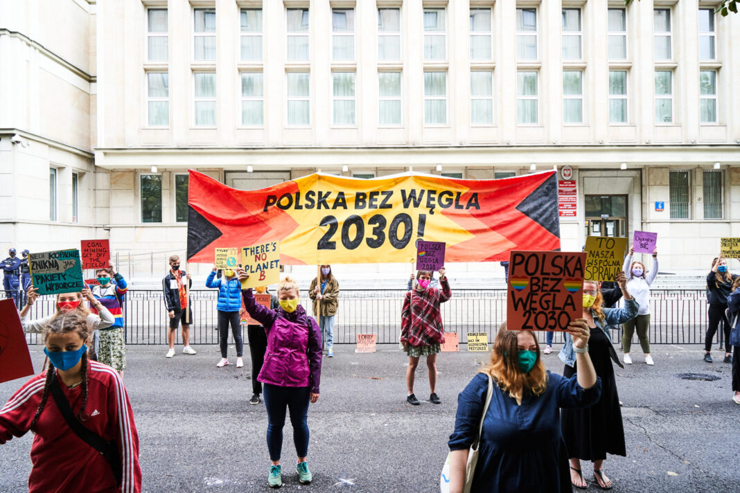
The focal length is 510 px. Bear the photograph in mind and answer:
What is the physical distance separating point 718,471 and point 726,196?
2428cm

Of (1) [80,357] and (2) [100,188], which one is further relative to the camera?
(2) [100,188]

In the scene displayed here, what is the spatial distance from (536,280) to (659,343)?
999 centimetres

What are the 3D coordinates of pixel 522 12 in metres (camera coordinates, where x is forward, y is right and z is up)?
(23.98, 7.17, 10.98)

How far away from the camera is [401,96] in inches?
935

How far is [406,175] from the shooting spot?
24.8 feet

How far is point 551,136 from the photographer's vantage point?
76.7 ft

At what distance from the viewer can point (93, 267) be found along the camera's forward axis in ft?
27.3

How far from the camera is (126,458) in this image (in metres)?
2.71

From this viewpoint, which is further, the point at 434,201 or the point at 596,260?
the point at 434,201

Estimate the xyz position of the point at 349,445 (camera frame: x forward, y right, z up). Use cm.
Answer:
(557, -22, -217)

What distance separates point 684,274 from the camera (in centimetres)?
2180

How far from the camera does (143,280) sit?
21688 millimetres

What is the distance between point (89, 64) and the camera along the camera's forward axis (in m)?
25.8

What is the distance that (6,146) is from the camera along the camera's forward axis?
65.4 feet

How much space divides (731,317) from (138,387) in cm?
884

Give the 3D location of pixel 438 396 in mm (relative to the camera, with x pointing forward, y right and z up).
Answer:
(7363, 984, -2162)

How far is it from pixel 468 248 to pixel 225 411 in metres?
4.03

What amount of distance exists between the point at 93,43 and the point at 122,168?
24.7ft

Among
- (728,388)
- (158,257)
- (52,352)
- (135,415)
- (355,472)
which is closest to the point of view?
(52,352)

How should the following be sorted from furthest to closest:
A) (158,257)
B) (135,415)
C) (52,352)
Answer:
(158,257) > (135,415) > (52,352)

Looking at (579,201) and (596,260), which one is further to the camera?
(579,201)

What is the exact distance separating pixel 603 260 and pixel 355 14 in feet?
71.4
